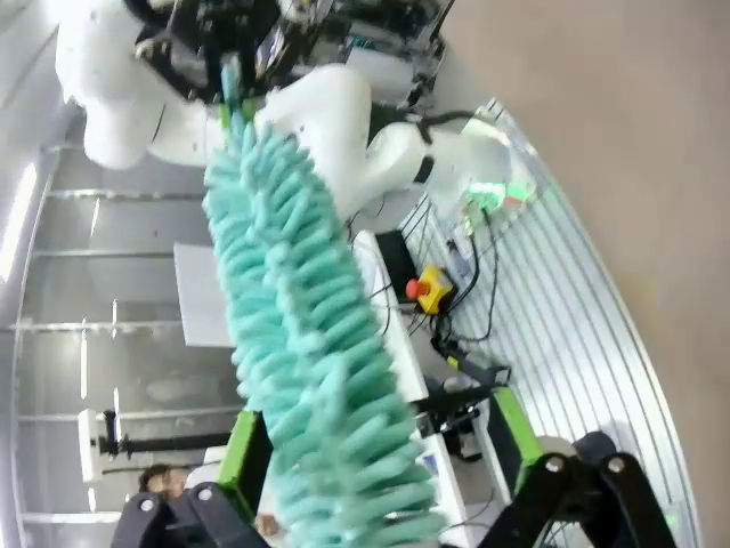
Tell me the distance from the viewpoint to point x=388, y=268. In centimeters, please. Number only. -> 104.6
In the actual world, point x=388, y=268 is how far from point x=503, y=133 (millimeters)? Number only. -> 455
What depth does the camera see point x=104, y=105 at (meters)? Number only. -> 0.434
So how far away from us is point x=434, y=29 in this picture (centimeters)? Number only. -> 189.0
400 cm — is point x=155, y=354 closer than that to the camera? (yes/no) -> Yes
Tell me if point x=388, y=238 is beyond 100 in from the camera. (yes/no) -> No
